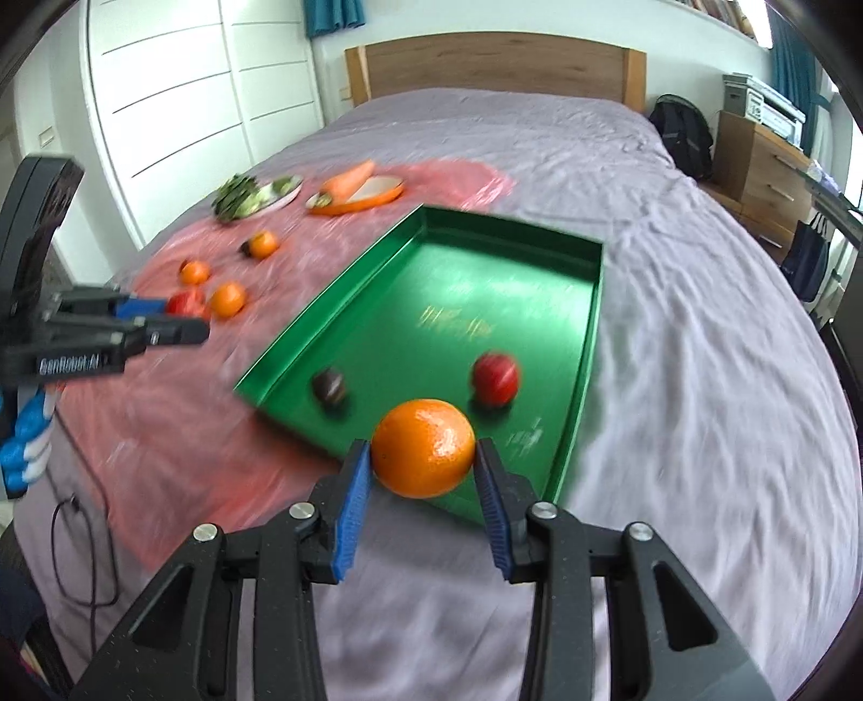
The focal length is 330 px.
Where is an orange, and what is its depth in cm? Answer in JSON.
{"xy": [424, 448], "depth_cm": 10.8}
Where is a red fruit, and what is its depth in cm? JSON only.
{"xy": [495, 379], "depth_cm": 20.2}
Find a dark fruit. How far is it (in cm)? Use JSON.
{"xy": [329, 386], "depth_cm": 21.9}
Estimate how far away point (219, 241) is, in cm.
46.7
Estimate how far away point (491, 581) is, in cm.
14.3
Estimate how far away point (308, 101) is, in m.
1.433
